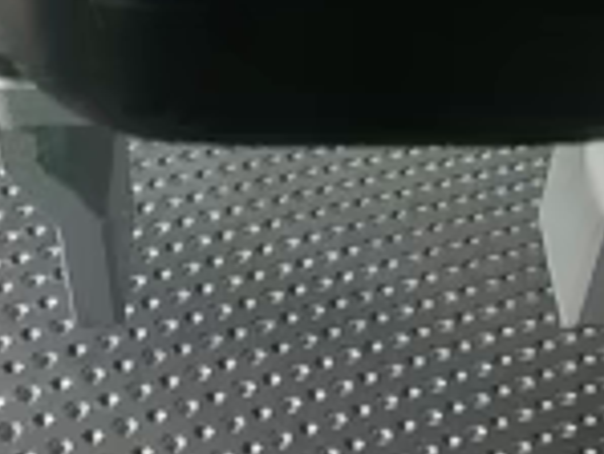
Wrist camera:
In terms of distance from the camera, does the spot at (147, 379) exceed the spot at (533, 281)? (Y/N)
N
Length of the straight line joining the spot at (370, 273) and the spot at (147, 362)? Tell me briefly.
About 13.2 cm.
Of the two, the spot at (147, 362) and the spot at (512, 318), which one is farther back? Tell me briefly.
That's the spot at (512, 318).
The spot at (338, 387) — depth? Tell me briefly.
It's 52.5 cm away.
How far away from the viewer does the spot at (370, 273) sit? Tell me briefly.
58.8 cm.
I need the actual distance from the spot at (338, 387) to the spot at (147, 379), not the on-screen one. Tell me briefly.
Around 8.3 cm, point to point.
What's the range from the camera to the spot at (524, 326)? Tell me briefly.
Its depth is about 59.1 cm.
